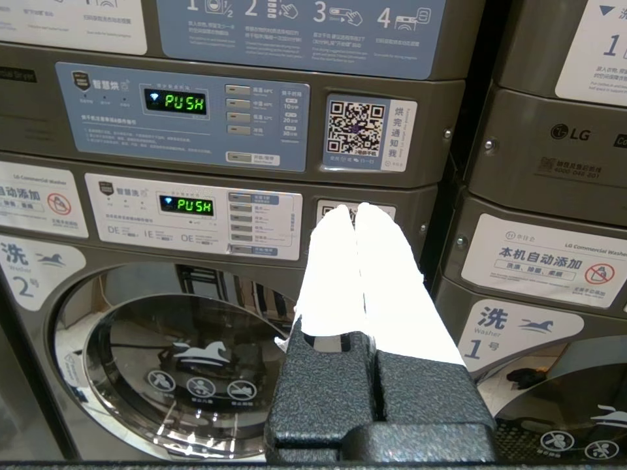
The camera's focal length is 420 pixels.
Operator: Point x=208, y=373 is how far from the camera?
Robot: 0.750 m
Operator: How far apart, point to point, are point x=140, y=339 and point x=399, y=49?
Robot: 0.606 m
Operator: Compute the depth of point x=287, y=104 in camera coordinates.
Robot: 0.466 m
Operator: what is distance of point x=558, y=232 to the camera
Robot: 0.499 m
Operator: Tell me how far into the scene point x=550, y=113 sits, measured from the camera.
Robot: 0.432 m
